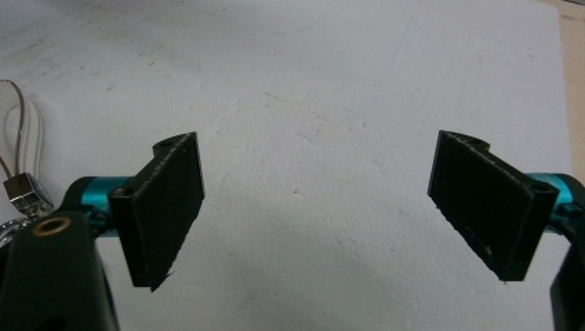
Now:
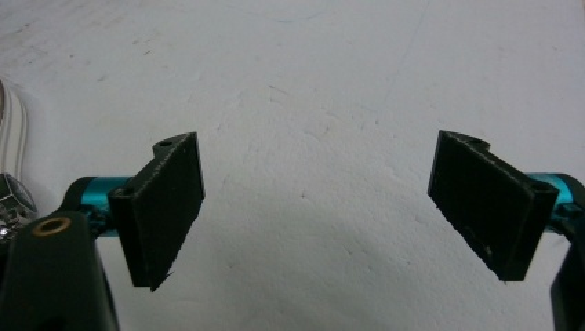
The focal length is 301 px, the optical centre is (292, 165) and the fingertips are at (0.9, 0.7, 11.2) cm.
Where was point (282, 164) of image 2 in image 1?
[276, 164]
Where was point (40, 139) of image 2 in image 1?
[55, 143]
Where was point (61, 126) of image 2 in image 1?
[73, 131]
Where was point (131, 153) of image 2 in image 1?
[138, 156]
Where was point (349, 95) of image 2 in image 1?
[339, 101]
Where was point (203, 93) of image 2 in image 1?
[203, 100]
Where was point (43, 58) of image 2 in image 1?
[56, 70]
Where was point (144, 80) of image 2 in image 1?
[149, 89]
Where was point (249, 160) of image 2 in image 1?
[246, 160]
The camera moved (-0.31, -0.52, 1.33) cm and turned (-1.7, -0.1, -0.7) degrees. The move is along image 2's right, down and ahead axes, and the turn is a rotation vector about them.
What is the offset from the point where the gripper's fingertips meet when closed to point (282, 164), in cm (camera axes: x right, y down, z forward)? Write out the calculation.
Same point in image 1: (276, 164)
Lens distortion: small
Corrected for the turn = (276, 164) rotated by (1.7, 0.1, 0.7) degrees = (277, 155)
Parallax in y = 155 - 164 = -9 px, too small to triangulate
Estimated depth ~ 14.8 cm
Right of the camera = (x - centre x) * depth / focal length = (282 - 292) * 14.8 / 301 = -0.5 cm
Down from the camera = (y - centre y) * depth / focal length = (164 - 165) * 14.8 / 301 = 0.0 cm
From the fingertips = (right, down, depth) - fingertips = (-0.5, 0.0, 14.8) - (0.9, 0.7, 11.2) = (-1.4, -0.7, 3.6) cm
Between the fingers? no
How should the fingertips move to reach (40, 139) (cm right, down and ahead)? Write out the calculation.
Same point in image 1: (55, 143)
Lens distortion: small
Corrected for the turn = (55, 143) rotated by (1.7, 0.1, 0.7) degrees = (56, 131)
Parallax in x = 56 - 40 = 16 px
Pixels from centre = 56 - 292 = -236 px
Depth = (focal length * move right - pixels from centre * move ahead) / parallax = (301 * (-0.31) - (-236) * 1.33) / 16 = (-93.31 - (-313.88)) / 16 = 220.57 / 16 = 13.8 cm
Right of the camera = (x - centre x) * depth / focal length = (40 - 292) * 13.8 / 301 = -11.6 cm
Down from the camera = (y - centre y) * depth / focal length = (139 - 165) * 13.8 / 301 = -1.2 cm
From the fingertips = (right, down, depth) - fingertips = (-11.6, -1.2, 13.8) - (0.9, 0.7, 11.2) = (-12.5, -1.9, 2.6) cm
Between the fingers? no
